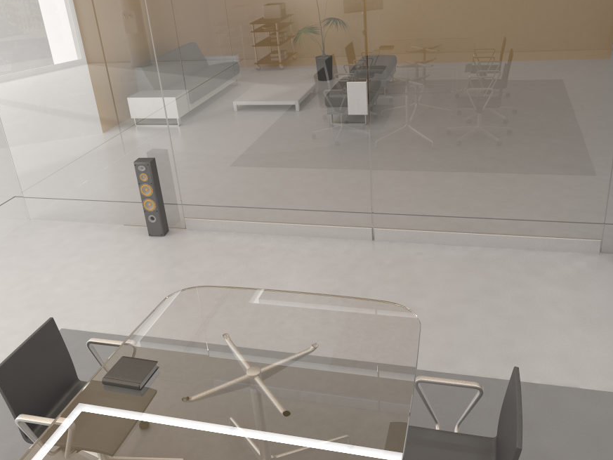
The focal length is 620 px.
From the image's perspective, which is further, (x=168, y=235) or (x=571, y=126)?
(x=168, y=235)

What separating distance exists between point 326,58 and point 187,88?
1190mm

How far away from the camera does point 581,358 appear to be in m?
3.66

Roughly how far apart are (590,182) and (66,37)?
425 centimetres

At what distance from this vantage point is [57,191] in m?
5.85

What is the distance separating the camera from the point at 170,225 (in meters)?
5.67

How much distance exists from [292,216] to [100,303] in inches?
66.3

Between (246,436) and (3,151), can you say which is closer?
(246,436)

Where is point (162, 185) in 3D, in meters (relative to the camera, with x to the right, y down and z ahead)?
(-1.28, -0.39, 5.50)

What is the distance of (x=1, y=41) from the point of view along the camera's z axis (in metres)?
5.28

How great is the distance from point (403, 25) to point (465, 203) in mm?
1419

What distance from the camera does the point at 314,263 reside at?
489cm

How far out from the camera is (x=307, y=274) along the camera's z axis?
4750 mm

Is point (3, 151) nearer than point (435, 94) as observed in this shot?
No

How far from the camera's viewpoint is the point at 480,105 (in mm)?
4436

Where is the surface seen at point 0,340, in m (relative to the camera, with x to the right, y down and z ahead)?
(-2.11, 0.76, 4.28)

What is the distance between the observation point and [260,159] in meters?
5.11

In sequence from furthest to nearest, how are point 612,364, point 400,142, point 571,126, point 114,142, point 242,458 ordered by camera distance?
point 114,142
point 400,142
point 571,126
point 612,364
point 242,458

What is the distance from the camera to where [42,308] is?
182 inches

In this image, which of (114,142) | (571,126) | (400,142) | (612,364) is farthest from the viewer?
(114,142)

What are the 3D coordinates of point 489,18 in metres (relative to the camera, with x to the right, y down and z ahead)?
(1.23, -1.42, 4.16)

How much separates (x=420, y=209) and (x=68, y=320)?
2764 millimetres

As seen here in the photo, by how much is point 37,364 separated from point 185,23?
2908 millimetres
